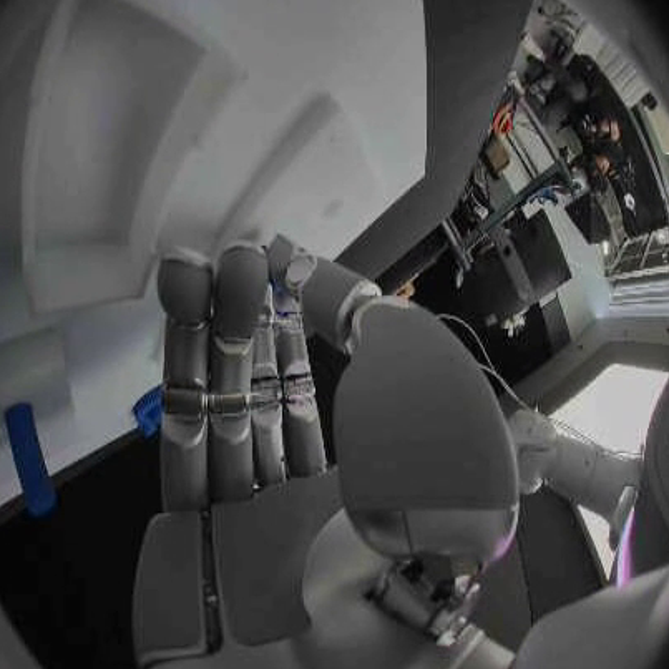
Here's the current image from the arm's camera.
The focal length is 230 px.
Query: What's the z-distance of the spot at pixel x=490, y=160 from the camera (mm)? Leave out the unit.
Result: 780
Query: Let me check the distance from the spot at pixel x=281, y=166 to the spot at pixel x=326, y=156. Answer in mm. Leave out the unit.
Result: 25
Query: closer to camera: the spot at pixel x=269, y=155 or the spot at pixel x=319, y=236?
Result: spot at pixel x=269, y=155
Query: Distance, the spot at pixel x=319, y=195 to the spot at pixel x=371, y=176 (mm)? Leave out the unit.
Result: 47
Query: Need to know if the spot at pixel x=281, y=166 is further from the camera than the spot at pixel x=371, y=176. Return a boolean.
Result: false
